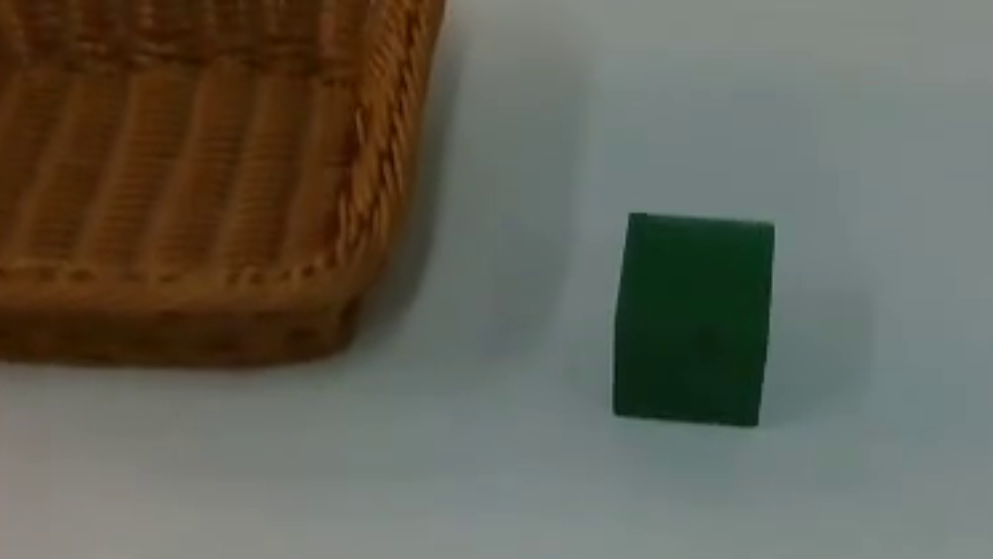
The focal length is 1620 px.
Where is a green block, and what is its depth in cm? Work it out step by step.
Pixel: (690, 331)
Endpoints: (685, 419), (700, 219)
Size in pixels = sqrt((700 - 685)^2 + (419 - 219)^2) = 201 px
Physical size ≈ 6.5 cm
Distance from the camera = focal length * physical size / size in pixels = 1620 * 6.5 / 201 = 52.4 cm
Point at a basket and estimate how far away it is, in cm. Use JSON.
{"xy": [105, 131], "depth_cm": 60.9}
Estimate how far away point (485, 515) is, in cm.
51.4
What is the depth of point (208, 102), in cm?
61.9
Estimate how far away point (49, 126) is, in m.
0.61
